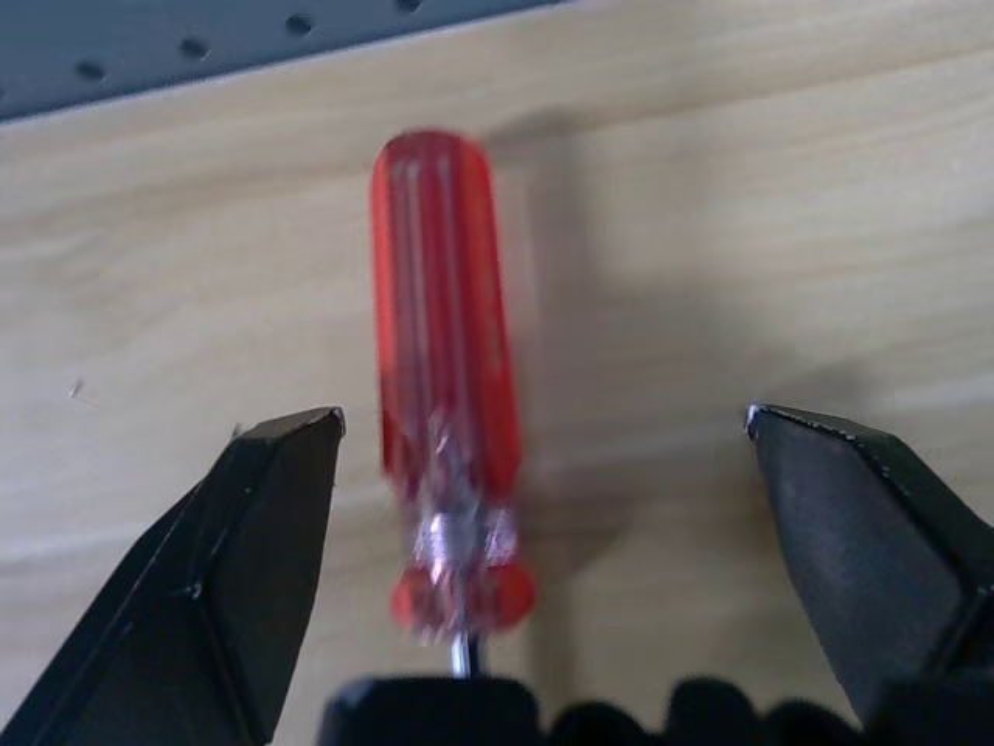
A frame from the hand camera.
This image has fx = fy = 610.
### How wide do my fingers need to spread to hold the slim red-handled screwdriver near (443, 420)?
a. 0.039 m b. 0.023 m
b

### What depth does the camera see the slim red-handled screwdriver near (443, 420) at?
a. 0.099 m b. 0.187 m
a

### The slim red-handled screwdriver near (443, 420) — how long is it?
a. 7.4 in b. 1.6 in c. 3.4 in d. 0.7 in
c

